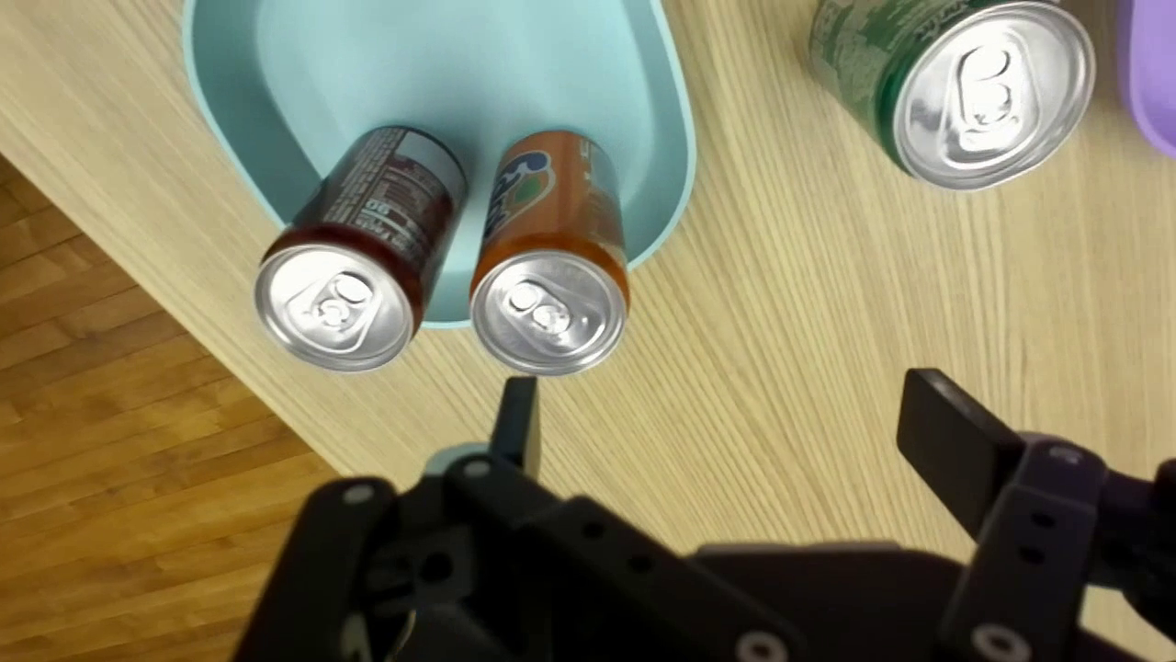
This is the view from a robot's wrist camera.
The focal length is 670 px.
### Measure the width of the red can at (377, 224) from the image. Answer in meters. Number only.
0.053

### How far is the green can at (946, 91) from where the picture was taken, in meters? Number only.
0.192

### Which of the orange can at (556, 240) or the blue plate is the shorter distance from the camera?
orange can

